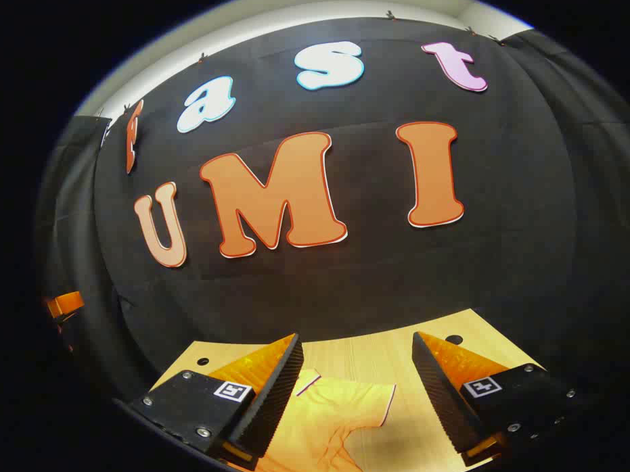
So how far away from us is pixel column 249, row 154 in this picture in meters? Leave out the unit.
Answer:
0.521
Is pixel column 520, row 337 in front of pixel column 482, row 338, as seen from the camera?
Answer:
No.
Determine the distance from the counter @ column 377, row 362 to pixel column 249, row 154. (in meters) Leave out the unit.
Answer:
0.706
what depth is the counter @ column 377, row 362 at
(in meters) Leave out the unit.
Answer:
0.469
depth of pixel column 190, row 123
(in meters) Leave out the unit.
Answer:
0.543
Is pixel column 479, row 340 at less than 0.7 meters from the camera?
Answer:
Yes.
